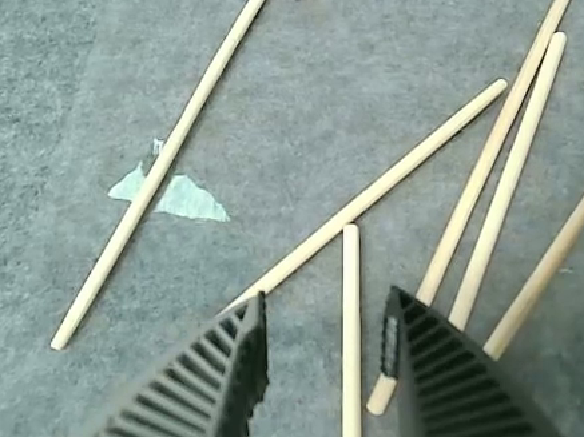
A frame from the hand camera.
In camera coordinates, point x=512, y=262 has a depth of 7.9 inches.
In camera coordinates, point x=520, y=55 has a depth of 9.1 inches.
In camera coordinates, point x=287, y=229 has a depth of 8.7 inches.
